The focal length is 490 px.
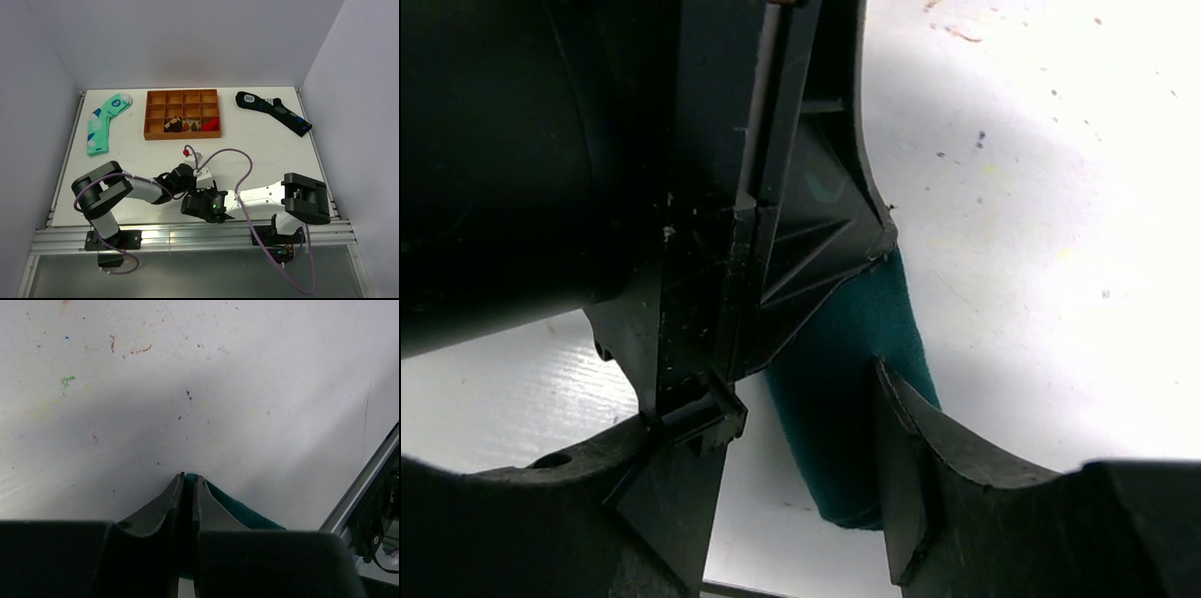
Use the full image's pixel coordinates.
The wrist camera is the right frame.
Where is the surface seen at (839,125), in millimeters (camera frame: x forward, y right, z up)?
(97, 6, 34)

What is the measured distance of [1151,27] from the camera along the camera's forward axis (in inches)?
6.91

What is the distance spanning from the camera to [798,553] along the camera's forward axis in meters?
0.177

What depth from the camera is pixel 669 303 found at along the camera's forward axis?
0.250 feet

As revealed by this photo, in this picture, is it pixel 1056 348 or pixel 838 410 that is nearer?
pixel 838 410

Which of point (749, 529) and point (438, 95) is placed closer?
point (438, 95)

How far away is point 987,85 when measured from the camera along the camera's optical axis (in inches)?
6.75

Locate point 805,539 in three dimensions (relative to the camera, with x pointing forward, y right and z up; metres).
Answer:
(0.176, -0.002, -0.088)

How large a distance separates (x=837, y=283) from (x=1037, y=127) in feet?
0.327

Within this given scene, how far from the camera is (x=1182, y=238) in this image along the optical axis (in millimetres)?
182

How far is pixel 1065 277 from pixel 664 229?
15.8cm

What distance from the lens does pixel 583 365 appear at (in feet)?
0.543

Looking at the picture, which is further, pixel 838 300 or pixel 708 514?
pixel 838 300

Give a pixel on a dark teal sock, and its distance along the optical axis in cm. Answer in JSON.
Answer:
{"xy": [844, 374], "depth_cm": 15.4}

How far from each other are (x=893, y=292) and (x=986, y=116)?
0.236 ft

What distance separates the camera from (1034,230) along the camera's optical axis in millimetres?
176

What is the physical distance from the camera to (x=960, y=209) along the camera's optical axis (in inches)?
6.83

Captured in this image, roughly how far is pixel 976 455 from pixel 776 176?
0.161ft
